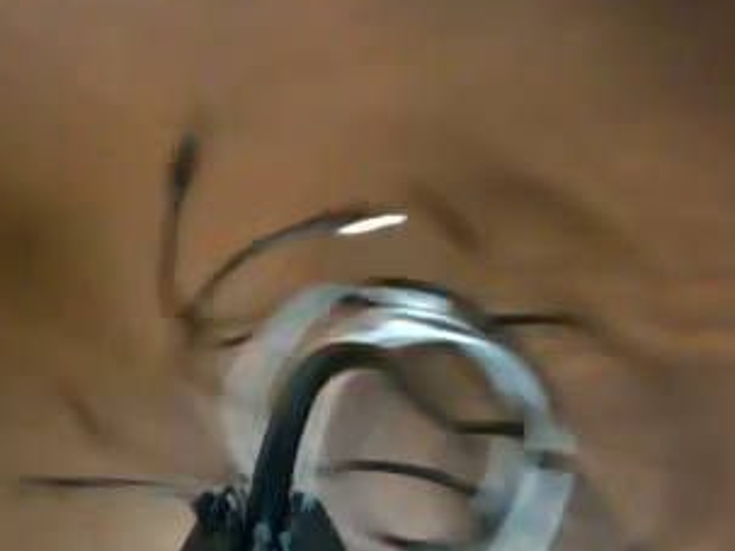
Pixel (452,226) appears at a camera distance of 44.5 cm.
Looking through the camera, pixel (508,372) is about 43.1 cm away.
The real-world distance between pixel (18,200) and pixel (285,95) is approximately 18.3 cm.
